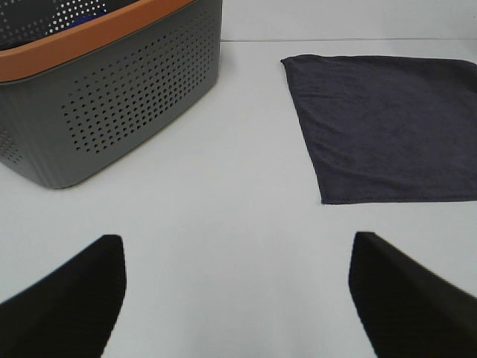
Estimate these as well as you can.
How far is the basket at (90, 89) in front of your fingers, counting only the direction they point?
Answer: 29.1 cm
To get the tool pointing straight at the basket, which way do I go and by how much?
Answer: left 15.0 cm / up 0.7 cm
